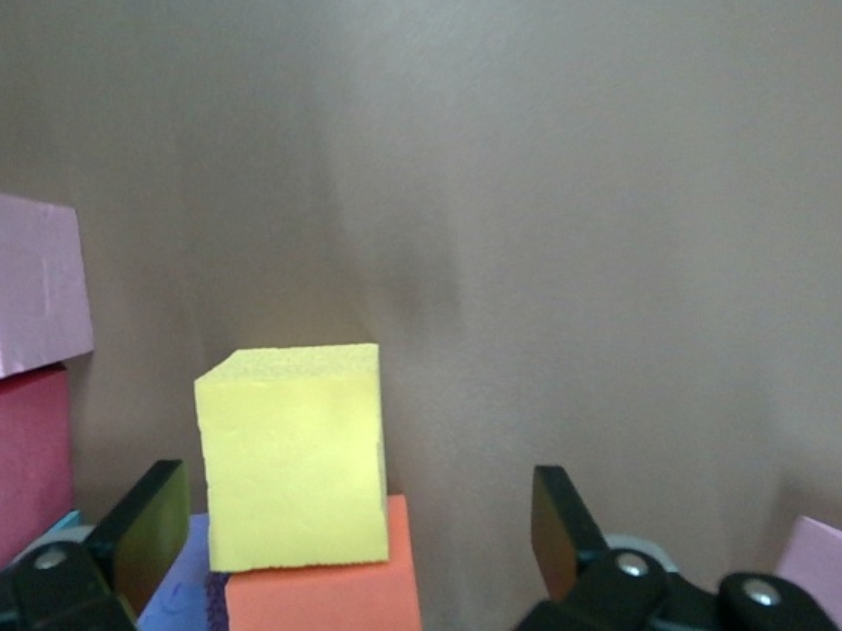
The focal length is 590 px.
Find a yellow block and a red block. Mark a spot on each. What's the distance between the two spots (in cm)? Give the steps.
Yellow block: pixel (291, 430), depth: about 16.7 cm
Red block: pixel (371, 596), depth: about 16.4 cm
Gap across the image: about 5.1 cm
Depth gap = 16.7 - 16.4 = 0.3 cm
Straight-line distance = sqrt(gap across the image^2 + depth gap^2) = sqrt(5.1^2 + 0.3^2) = 5.1 cm
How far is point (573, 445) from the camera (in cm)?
25.1
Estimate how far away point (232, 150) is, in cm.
24.3
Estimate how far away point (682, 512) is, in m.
0.254
